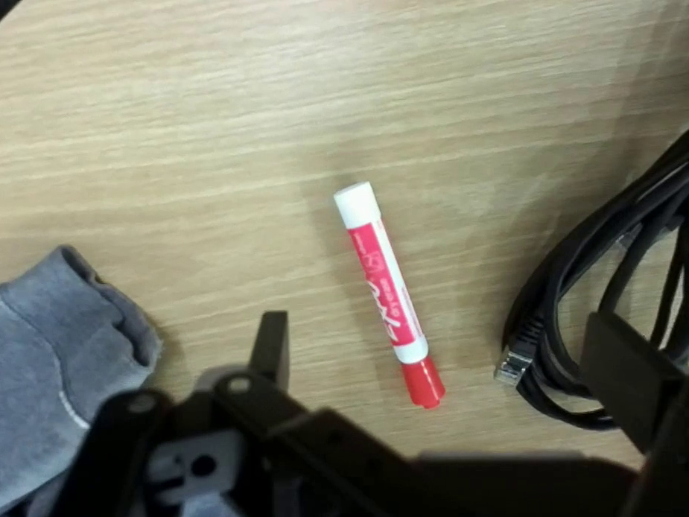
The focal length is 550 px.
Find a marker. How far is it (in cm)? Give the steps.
Pixel: (389, 290)
Edge pixels: (350, 186), (435, 407)
Span in pixels = √((435 - 350)² + (407 - 186)²) = 237 px
Physical span ≈ 12.2 cm
Distance from the camera = focal length · physical span / span in pixels = 550 · 12.2 / 237 = 28.3 cm
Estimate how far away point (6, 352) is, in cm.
27.7
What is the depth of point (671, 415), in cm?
9.7
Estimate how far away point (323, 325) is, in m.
0.286
